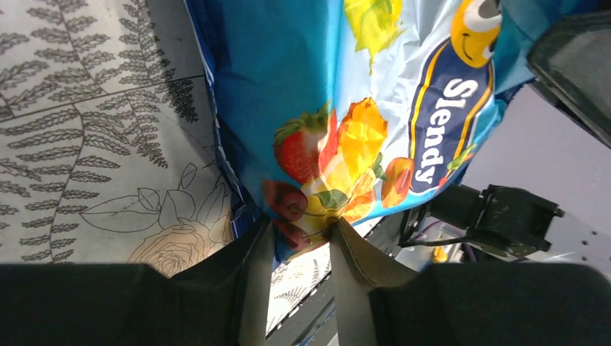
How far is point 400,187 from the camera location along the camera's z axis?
153mm

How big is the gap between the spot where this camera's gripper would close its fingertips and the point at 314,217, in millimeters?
26

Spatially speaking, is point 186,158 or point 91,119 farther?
point 186,158

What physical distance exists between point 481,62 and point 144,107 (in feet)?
0.43

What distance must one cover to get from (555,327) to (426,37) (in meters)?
0.11

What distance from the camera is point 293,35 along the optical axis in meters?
0.09

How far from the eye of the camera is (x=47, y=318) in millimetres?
30

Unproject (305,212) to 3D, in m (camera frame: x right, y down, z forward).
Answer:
(0.000, 0.014, 0.122)

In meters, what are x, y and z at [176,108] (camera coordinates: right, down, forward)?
(-0.044, -0.023, 0.103)

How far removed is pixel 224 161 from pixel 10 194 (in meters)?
0.06

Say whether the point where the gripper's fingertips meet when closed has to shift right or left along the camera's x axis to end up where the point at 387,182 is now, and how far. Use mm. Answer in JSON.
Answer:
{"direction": "right", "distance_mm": 40}

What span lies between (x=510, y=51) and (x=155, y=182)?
151mm

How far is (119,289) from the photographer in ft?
0.10

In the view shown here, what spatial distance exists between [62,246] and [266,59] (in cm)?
8.2

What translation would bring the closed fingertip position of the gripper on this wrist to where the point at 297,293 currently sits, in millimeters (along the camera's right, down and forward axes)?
(-5, 71, 88)

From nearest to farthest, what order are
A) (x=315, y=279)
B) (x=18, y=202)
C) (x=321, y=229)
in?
1. (x=18, y=202)
2. (x=321, y=229)
3. (x=315, y=279)

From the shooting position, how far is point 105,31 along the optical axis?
0.08 meters

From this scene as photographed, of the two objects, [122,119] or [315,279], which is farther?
[315,279]

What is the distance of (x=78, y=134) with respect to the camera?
8.4 centimetres

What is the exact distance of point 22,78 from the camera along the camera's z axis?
2.78 inches

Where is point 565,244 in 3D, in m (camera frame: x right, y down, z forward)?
(0.307, 0.080, 0.362)

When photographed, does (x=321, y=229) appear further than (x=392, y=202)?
No

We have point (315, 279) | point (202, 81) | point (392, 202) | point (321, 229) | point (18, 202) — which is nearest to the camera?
point (18, 202)

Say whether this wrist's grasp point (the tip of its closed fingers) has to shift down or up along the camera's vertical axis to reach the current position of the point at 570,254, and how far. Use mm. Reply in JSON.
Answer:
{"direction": "down", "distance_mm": 73}

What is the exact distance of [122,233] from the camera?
10.4 cm

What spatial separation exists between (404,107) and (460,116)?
3.4 centimetres

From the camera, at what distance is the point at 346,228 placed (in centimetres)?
11.8
